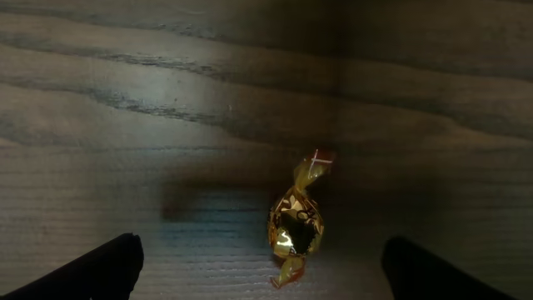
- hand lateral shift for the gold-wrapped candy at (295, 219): 1.1 cm to the right
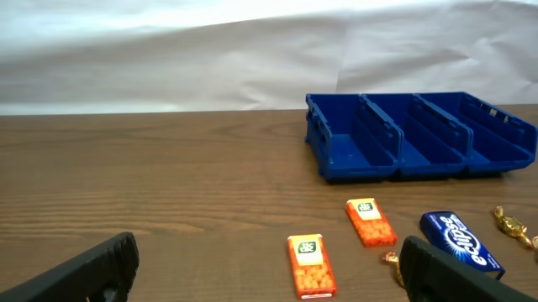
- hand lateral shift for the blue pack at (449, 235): 18.8 cm to the right
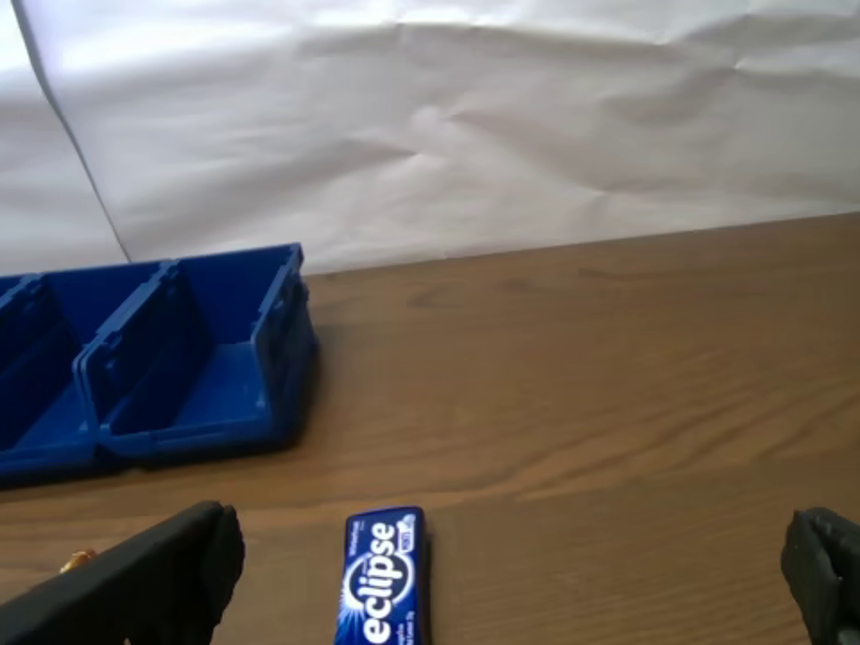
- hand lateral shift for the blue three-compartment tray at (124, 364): 24.6 cm to the left
